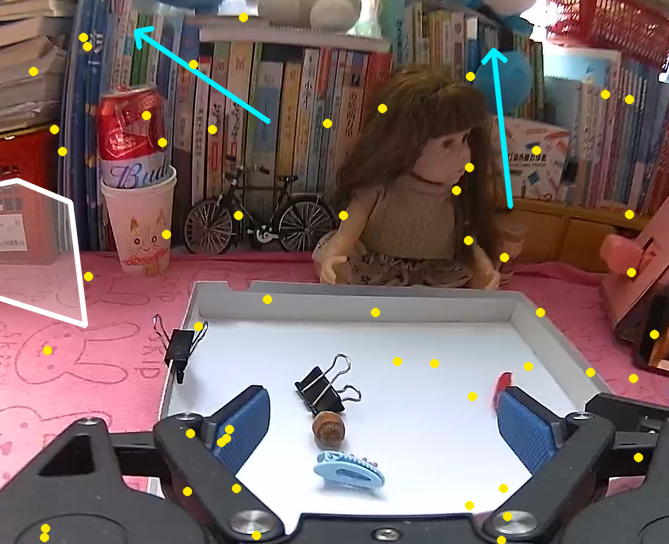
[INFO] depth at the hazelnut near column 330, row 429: 25 cm.
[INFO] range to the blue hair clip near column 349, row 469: 23 cm.
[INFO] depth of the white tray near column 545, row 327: 36 cm.
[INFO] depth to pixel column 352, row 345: 36 cm.
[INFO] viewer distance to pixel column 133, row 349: 32 cm.
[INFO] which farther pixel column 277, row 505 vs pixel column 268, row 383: Pixel column 268, row 383.
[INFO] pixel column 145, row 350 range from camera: 32 cm.
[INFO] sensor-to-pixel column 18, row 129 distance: 35 cm.
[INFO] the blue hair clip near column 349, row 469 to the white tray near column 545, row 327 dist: 23 cm.
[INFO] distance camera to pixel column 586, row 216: 53 cm.
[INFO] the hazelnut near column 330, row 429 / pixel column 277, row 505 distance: 6 cm.
